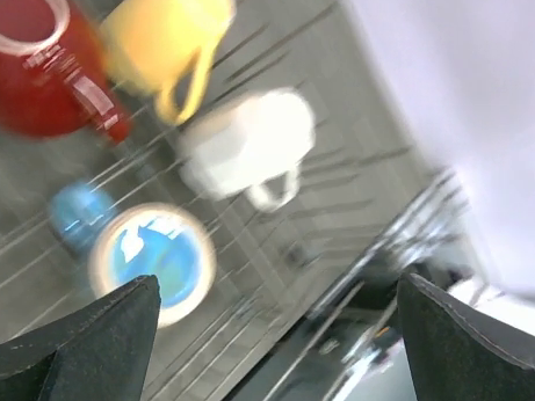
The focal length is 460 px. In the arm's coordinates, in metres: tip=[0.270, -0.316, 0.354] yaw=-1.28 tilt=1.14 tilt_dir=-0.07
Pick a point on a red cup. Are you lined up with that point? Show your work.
Red cup: at (19, 53)
Going straight down, the gripper lands at: (58, 290)
Error right in the image: about -0.062 m
Error up in the image: about 0.152 m
Image right, in the arm's axes = (cos(yaw), sin(yaw)) = (cos(-1.28), sin(-1.28)) = (0.287, -0.958)
Image up, in the arm's axes = (-sin(yaw), cos(yaw)) = (0.958, 0.287)
Move = error right * image right + error up * image up = -0.062 * (0.287, -0.958) + 0.152 * (0.958, 0.287) = (0.128, 0.103) m
Goal = tip + move = (0.270, -0.316) + (0.128, 0.103) = (0.398, -0.213) m
Length of the move = sqrt(0.128^2 + 0.103^2) = 0.164 m
Lined up (within 0.02 m)? 0.164 >= 0.02, so no
